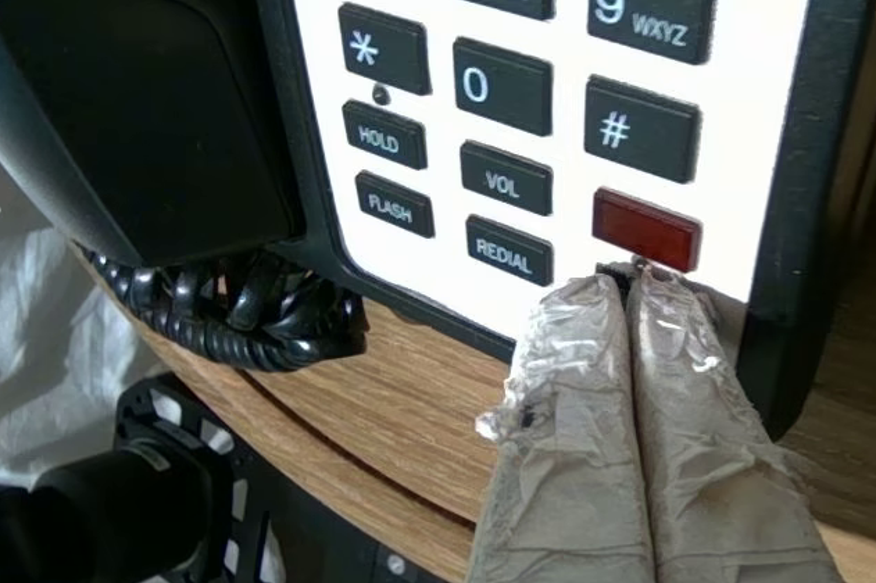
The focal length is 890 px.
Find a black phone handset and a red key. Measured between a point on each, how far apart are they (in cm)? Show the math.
Black phone handset: pixel (124, 63), depth ~ 12.3 cm
Red key: pixel (647, 228), depth ~ 11.3 cm
Difference across the image ~ 7.6 cm
Depth difference = 12.3 - 11.3 = 1.0 cm
Total distance = sqrt(difference across the image**2 + depth difference**2) = sqrt(7.6**2 + 1.0**2) = 7.7 cm
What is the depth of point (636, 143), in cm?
10.6
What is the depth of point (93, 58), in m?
0.121
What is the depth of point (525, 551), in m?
0.087
